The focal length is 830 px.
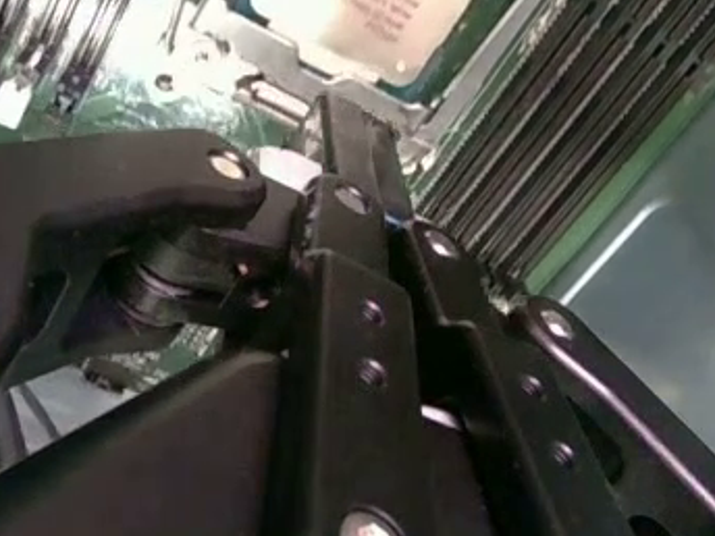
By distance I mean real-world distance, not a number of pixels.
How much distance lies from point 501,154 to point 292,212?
0.100 metres

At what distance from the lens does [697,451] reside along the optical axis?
4.39 inches

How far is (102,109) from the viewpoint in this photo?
0.196m

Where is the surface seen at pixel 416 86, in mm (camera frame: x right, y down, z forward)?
(14, -44, 196)

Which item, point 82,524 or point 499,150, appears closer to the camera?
point 82,524

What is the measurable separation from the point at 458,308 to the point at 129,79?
0.115 m

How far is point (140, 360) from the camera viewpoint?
0.798ft

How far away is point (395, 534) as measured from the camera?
0.221 ft

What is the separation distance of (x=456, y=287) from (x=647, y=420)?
0.098 ft

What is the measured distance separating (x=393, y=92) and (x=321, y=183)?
0.080 metres

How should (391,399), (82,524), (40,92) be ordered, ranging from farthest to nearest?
(40,92), (391,399), (82,524)

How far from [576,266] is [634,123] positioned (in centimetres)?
4.3

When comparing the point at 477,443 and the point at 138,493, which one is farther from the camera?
the point at 477,443

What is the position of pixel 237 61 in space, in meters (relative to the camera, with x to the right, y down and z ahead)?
(-0.028, -0.048, 0.187)

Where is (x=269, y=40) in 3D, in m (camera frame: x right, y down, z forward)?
(-0.020, -0.052, 0.183)

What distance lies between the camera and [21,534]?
0.057m

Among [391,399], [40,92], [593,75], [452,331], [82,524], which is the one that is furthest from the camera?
[593,75]

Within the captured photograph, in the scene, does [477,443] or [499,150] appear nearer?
[477,443]

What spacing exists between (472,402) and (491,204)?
12.6cm

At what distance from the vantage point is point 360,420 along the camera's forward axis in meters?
0.077

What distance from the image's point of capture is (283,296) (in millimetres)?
101

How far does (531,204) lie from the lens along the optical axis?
0.219m

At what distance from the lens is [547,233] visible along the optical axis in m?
0.224
